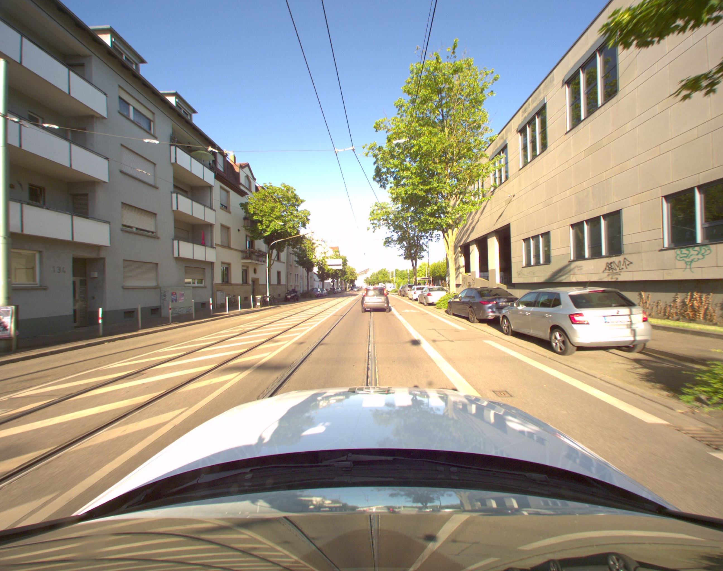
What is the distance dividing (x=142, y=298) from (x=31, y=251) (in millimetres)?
4844

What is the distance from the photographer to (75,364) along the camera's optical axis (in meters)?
6.14

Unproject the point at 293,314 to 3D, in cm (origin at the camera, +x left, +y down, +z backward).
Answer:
(428, 175, -1581)

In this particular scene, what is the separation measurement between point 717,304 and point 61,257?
21768mm

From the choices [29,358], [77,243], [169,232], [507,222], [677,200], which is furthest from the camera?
[507,222]

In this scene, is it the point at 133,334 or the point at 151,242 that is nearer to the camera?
the point at 133,334

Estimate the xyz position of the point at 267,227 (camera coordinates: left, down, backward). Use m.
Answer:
(8.40, -4.75, -23.02)

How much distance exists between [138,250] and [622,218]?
21.6m

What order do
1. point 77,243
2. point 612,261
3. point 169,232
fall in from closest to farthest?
point 612,261
point 77,243
point 169,232

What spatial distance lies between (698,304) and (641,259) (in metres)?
2.02

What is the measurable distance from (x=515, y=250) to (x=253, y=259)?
23.7 meters

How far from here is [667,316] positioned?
863cm

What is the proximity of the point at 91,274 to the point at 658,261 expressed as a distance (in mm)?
22116

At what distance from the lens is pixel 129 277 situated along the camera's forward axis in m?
13.6

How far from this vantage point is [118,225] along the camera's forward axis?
13.1m

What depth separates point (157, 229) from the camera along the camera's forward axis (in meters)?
15.4

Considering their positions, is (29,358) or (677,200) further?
(677,200)

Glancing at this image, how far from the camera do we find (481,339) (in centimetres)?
782

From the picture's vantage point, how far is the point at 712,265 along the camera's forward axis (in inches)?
287

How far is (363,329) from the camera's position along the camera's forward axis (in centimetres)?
935

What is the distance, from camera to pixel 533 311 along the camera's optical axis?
7009mm

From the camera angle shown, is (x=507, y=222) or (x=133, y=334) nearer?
(x=133, y=334)

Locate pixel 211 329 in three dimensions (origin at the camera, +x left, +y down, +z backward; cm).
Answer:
(636, 183, -1111)
